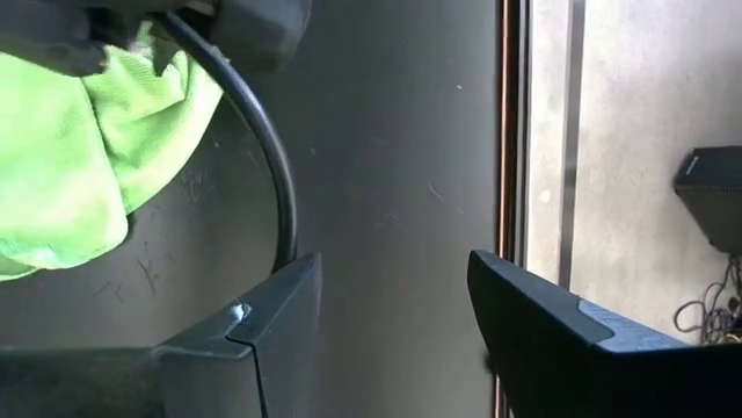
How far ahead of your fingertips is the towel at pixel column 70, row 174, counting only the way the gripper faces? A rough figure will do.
Approximately 15 centimetres.
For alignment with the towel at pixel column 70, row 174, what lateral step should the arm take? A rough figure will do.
21 centimetres left.
